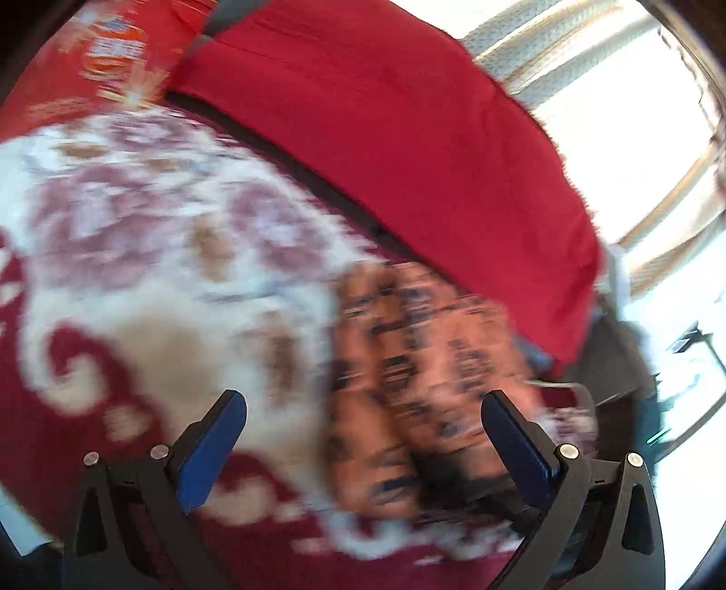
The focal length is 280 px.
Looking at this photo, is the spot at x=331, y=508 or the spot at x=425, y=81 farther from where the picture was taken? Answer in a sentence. The more distant is the spot at x=425, y=81.
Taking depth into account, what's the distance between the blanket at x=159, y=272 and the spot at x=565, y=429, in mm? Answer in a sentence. I get 909 millimeters.
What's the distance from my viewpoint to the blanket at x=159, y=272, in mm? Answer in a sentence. It's about 140 millimeters away.
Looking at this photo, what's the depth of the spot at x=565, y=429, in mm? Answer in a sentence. That's 584 millimeters.
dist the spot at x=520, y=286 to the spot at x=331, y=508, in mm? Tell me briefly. 638 millimeters
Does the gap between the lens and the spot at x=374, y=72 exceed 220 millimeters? yes
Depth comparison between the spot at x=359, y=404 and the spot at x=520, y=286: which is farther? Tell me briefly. Farther: the spot at x=520, y=286
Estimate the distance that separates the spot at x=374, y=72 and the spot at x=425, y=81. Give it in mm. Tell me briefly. Just about 114 millimeters.
